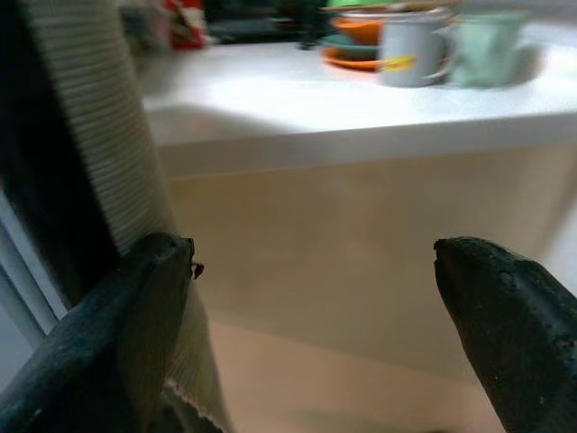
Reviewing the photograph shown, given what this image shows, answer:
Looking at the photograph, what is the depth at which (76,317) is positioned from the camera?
6.2 cm

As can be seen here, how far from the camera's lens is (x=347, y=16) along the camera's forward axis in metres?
0.503

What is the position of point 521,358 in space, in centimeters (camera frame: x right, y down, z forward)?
(4.3, 2.7, 6.7)

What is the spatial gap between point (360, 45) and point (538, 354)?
503 mm

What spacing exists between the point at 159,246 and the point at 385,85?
1.350 ft

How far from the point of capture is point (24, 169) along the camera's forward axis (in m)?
0.073

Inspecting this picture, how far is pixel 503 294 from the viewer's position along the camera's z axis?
0.231 feet

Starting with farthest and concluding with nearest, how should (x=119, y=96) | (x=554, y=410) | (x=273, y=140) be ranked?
(x=273, y=140) > (x=119, y=96) > (x=554, y=410)

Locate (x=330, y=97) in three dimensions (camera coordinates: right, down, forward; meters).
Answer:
(0.046, -0.126, 0.402)

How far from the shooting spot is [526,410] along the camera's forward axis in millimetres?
66

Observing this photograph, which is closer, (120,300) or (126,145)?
(120,300)

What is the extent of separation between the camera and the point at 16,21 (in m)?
0.067

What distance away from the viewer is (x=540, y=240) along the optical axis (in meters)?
0.469

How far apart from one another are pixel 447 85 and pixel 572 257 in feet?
0.865

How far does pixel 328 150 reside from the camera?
322 millimetres

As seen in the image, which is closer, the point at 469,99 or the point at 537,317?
the point at 537,317

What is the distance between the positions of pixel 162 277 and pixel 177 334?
18 millimetres

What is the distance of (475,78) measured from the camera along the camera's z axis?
0.404m

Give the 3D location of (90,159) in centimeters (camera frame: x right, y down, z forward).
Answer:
(-4.3, -1.2, 7.9)

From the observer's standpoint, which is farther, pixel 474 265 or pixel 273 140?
pixel 273 140

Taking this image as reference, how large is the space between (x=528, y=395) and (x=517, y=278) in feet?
0.068

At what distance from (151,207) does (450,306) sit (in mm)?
81

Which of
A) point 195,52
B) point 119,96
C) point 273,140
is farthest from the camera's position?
point 195,52
